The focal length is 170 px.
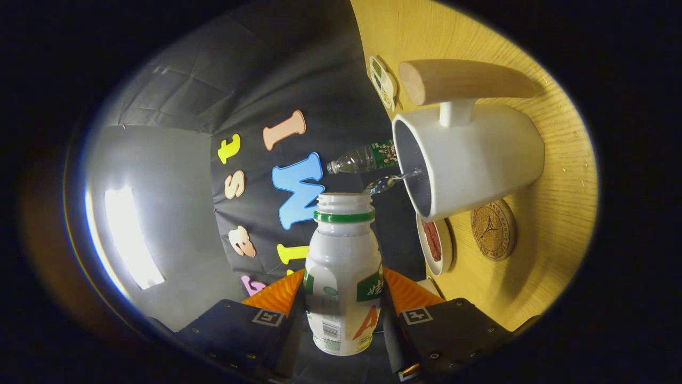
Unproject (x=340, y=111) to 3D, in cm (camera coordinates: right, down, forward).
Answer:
(-3.1, -46.8, 72.6)

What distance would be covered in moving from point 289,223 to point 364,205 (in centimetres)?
80.8

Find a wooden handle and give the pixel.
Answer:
[463,80]

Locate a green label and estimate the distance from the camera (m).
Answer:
[384,154], 0.337 m

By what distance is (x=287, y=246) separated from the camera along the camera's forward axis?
2.778 feet

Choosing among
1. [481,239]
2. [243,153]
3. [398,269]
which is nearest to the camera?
[481,239]

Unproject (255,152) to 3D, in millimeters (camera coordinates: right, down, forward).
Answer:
(-517, -302, 863)

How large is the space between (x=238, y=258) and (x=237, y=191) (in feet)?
1.72

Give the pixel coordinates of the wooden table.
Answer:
[554, 234]

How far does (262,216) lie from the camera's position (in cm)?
87.7

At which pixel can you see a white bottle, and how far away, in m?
(343,277), 0.087 m

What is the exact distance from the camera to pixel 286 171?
0.82 meters

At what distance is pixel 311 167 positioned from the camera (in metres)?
0.79

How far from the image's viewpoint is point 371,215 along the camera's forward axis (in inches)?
3.92

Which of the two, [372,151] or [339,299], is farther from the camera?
[372,151]

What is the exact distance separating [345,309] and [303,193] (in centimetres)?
75.5

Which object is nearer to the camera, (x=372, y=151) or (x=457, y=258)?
(x=457, y=258)

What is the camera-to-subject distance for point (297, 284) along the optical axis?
4.01 inches

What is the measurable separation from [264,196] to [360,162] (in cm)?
69.9

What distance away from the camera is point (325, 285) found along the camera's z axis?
8.9cm

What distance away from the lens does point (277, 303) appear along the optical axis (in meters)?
0.07

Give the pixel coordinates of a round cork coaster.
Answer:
(492,229)

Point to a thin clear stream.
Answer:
(391, 181)
